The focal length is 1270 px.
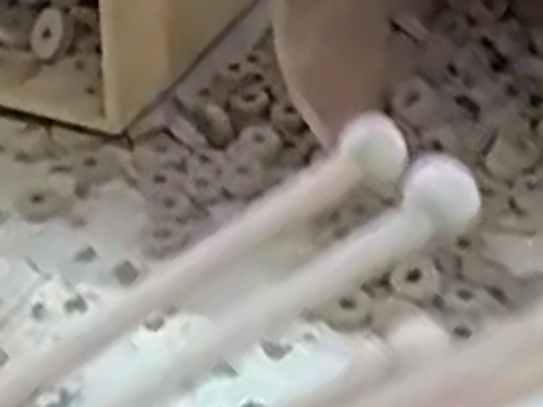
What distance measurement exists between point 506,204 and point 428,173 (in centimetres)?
38.1

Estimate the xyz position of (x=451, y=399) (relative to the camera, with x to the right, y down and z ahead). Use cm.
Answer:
(4.8, 5.2, 34.6)

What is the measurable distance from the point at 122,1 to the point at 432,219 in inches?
17.15

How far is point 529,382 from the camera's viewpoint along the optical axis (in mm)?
352

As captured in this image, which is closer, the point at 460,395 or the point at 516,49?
the point at 460,395

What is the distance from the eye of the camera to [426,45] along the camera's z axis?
79.5cm

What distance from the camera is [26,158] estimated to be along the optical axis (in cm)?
77.4

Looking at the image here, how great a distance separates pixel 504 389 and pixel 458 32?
1.612 feet

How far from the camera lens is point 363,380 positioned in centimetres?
34.1

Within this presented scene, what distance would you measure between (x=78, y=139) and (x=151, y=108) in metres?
0.05

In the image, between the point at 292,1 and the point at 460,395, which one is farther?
the point at 292,1

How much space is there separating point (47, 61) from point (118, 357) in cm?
24.8

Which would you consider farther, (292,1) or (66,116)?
(66,116)

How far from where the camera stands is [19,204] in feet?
2.40

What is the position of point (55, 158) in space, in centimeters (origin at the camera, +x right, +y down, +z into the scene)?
(-13.2, -2.7, 76.6)

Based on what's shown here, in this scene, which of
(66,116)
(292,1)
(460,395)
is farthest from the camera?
(66,116)

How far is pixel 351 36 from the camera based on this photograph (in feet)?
2.45

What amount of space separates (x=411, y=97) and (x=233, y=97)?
0.369ft

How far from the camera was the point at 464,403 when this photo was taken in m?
0.35

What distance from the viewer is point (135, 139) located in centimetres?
77.4

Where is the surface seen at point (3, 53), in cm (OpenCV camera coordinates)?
(-17.3, -9.7, 80.4)

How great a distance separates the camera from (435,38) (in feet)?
2.63

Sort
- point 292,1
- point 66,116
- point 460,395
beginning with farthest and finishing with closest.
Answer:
point 66,116
point 292,1
point 460,395
